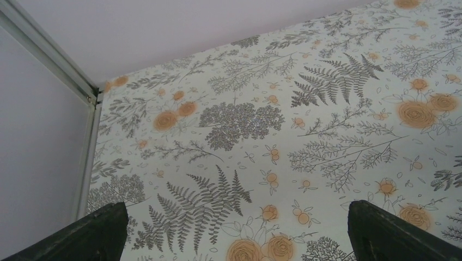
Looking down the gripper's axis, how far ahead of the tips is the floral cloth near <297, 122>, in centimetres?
24.4

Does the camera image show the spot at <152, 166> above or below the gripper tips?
above

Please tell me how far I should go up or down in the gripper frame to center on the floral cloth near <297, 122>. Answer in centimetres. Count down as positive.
6.3

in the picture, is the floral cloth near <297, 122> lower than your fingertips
no

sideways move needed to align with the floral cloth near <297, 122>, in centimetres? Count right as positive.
9.0

